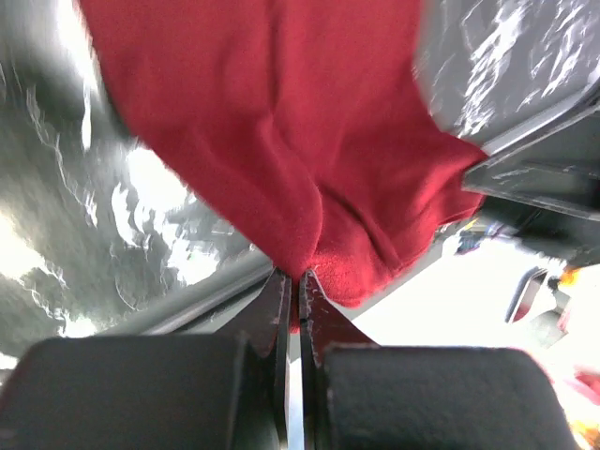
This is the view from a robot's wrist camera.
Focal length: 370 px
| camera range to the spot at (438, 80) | 33.1 cm |
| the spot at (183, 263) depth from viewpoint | 26.1 cm |
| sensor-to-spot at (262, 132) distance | 21.6 cm |
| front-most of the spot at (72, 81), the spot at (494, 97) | the spot at (72, 81) |
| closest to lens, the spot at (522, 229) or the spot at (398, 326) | the spot at (522, 229) |
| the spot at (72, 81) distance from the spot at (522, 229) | 41.5 cm |
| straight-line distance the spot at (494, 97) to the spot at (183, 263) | 36.7 cm |
